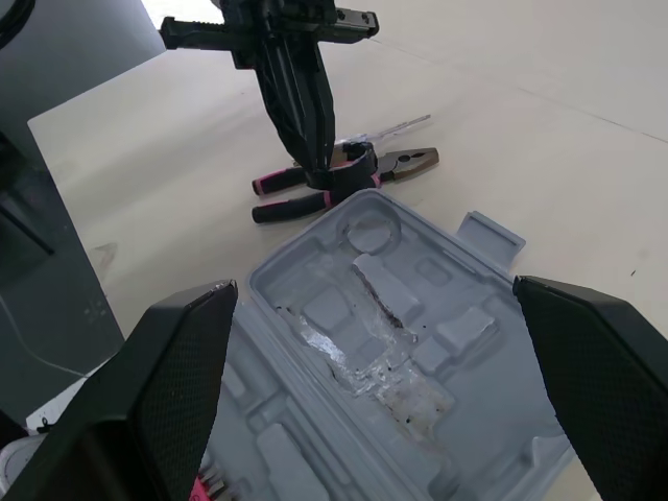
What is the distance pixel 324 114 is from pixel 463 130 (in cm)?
16.7

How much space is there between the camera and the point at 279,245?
0.28 metres

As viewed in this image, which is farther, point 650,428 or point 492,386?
point 492,386

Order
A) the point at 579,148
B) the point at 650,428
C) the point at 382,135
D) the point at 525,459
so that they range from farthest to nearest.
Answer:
the point at 382,135 > the point at 579,148 > the point at 525,459 > the point at 650,428

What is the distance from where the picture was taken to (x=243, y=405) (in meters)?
0.22

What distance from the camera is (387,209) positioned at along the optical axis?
0.28 m

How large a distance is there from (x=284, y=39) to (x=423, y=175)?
0.498ft

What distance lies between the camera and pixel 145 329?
0.07m

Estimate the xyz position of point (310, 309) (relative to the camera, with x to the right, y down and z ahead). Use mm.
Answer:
(-15, 34, 255)

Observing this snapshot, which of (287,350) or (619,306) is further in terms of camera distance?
(287,350)

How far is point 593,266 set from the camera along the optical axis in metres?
0.24

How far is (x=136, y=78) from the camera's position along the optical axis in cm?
53.8

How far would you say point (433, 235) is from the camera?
0.26m

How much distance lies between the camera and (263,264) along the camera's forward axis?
274 millimetres

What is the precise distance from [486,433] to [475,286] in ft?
0.27

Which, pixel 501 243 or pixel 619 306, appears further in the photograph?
pixel 501 243

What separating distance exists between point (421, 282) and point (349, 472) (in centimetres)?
11.3

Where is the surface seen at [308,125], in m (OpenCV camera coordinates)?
(-0.014, -0.068, 0.215)

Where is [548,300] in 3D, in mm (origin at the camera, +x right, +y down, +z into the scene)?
(45, 10, 85)

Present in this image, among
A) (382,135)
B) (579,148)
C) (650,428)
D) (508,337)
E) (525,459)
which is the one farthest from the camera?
(382,135)

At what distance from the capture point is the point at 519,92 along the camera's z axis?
35.3cm

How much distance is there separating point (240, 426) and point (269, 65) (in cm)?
19.1

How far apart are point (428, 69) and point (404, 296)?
0.895 ft
